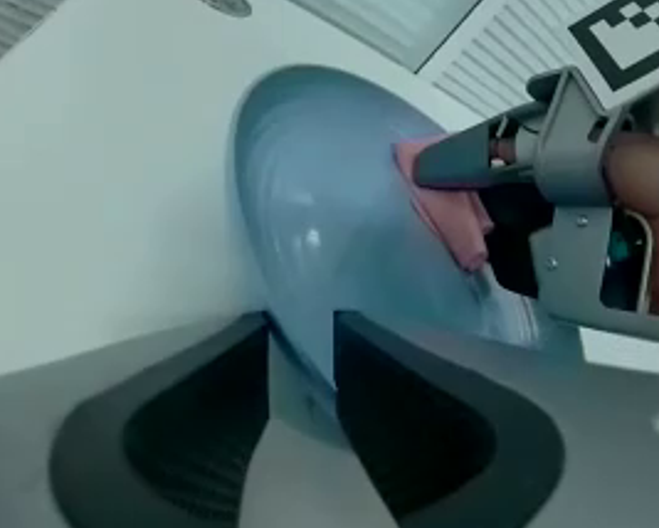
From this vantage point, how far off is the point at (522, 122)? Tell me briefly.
From the lens, the point at (522, 122) is about 6.8 in away.

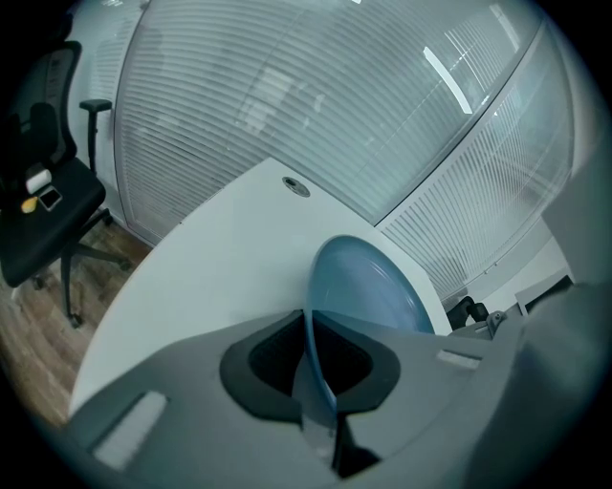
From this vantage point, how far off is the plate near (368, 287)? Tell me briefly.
From the lens, the plate near (368, 287) is about 7.5 in away.

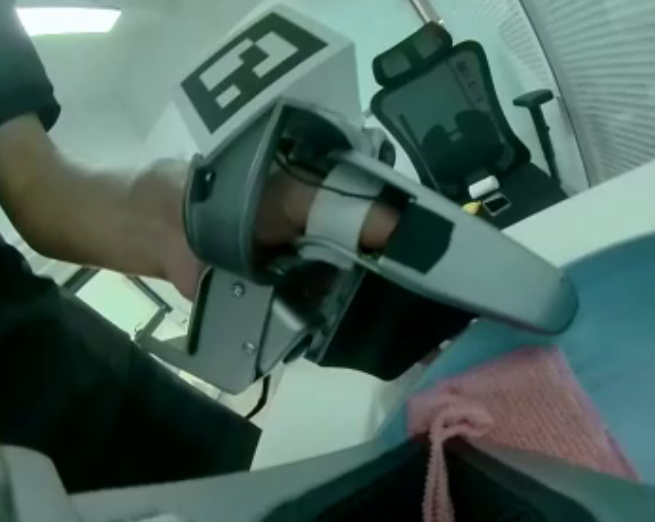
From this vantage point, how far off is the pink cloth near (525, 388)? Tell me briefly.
From the lens, the pink cloth near (525, 388) is about 3.0 in away.

